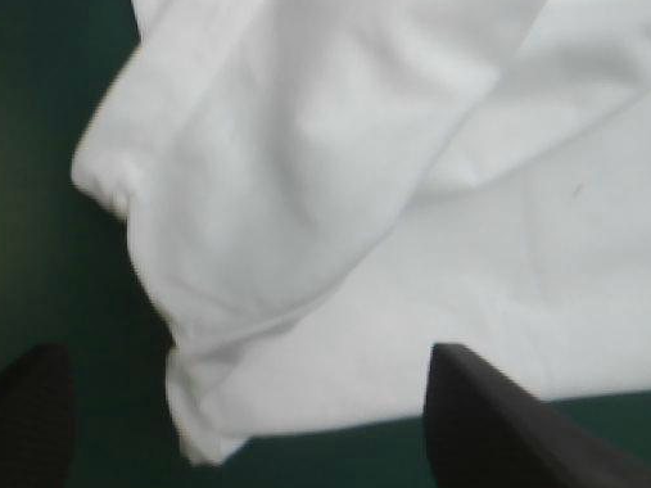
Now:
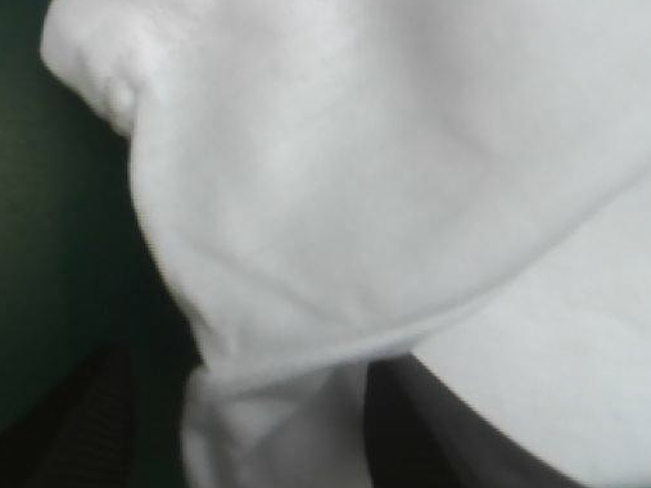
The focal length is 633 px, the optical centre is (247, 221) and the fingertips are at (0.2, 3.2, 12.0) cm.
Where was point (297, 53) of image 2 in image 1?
[217, 171]
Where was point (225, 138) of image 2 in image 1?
[180, 220]
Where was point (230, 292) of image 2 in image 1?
[188, 304]
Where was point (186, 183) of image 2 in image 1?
[160, 246]
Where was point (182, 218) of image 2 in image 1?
[160, 266]
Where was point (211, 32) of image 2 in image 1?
[169, 163]
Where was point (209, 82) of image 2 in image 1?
[170, 190]
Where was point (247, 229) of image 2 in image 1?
[196, 269]
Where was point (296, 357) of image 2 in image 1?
[225, 337]
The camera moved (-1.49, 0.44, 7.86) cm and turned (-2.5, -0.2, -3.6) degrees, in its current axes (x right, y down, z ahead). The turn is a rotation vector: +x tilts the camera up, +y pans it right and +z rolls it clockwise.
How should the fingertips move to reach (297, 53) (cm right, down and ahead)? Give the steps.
Same point in image 1: (217, 171)
Lens distortion: small
Corrected for the turn = (217, 171) rotated by (2.5, 0.2, 3.6) degrees = (223, 141)
Parallax in y = 141 − 53 = 88 px
Pixels from centre = 141 − 221 = -80 px
Depth = (focal length × move down − pixels from centre × move ahead) / parallax = (633 × 0.44 − (-80) × 7.86) / 88 = (278.52 − (-628.8)) / 88 = 907.32 / 88 = 10.3 cm
Right of the camera = (x − centre x) × depth / focal length = (297 − 247) × 10.3 / 633 = 0.8 cm
Down from the camera = (y − centre y) × depth / focal length = (53 − 221) × 10.3 / 633 = -2.7 cm
From the fingertips = (right, down, depth) − fingertips = (0.8, -2.7, 10.3) − (0.2, 3.2, 12.0) = (0.6, -5.9, -1.7) cm
Between the fingers? no
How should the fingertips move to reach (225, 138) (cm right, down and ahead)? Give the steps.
Same point in image 1: (180, 220)
Lens distortion: small
Corrected for the turn = (180, 220) rotated by (2.5, 0.2, 3.6) degrees = (183, 188)
Parallax in y = 188 − 138 = 50 px
Pixels from centre = 188 − 221 = -33 px
Depth = (focal length × move down − pixels from centre × move ahead) / parallax = (633 × 0.44 − (-33) × 7.86) / 50 = (278.52 − (-259.38)) / 50 = 537.9 / 50 = 10.8 cm
Right of the camera = (x − centre x) × depth / focal length = (225 − 247) × 10.8 / 633 = -0.4 cm
Down from the camera = (y − centre y) × depth / focal length = (138 − 221) × 10.8 / 633 = -1.4 cm
From the fingertips = (right, down, depth) − fingertips = (-0.4, -1.4, 10.8) − (0.2, 3.2, 12.0) = (-0.6, -4.6, -1.2) cm
Between the fingers? no
